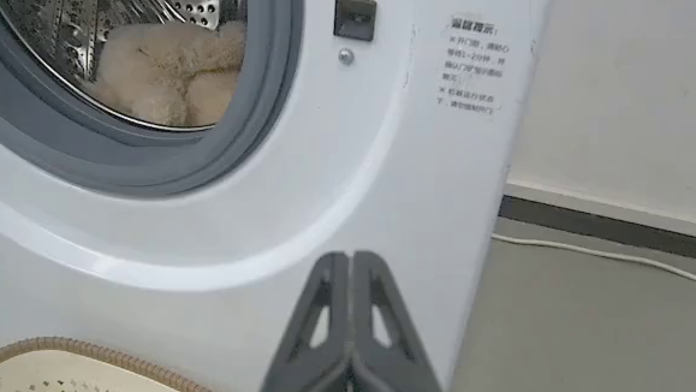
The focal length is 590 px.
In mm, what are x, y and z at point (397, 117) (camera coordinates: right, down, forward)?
(26, -44, 333)

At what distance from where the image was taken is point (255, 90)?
367 millimetres

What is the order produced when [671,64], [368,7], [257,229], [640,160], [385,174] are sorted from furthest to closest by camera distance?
[640,160]
[671,64]
[257,229]
[385,174]
[368,7]

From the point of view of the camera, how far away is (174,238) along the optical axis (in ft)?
1.545

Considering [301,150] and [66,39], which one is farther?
[66,39]

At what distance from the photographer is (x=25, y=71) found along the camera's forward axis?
0.511 metres

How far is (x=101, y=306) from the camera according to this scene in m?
0.524

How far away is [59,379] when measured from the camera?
55.5 centimetres

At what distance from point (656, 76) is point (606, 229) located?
250mm

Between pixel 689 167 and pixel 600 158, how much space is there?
0.118 meters

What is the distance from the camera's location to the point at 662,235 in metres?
0.897

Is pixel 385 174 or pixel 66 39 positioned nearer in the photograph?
pixel 385 174

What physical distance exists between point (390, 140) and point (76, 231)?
31.5 cm

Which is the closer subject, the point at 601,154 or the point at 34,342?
the point at 34,342

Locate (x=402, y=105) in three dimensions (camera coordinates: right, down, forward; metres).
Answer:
(0.029, -0.049, 0.326)

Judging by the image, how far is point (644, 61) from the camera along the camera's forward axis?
30.91 inches

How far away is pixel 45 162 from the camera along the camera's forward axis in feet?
1.543

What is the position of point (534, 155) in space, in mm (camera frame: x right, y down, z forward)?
(280, -61, 909)

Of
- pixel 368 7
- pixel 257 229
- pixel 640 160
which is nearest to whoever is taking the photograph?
pixel 368 7

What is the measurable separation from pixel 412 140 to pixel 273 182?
11.8cm

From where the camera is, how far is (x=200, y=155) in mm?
411

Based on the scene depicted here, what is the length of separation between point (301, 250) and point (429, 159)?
0.125 metres

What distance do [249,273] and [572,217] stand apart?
652 millimetres
